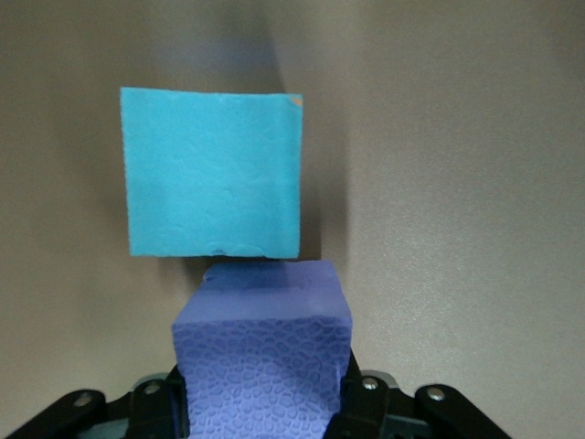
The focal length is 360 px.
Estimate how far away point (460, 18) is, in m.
0.164
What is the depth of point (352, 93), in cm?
17.3
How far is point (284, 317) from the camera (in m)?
0.115
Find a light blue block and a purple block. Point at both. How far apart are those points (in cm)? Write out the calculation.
Light blue block: pixel (212, 159), depth ≈ 12.5 cm
Purple block: pixel (262, 333), depth ≈ 11.6 cm
Difference across the image ≈ 6.1 cm
Depth difference = 12.5 − 11.6 = 0.9 cm
Straight-line distance = √(difference across the image² + depth difference²) = √(6.1² + 0.9²) = 6.2 cm
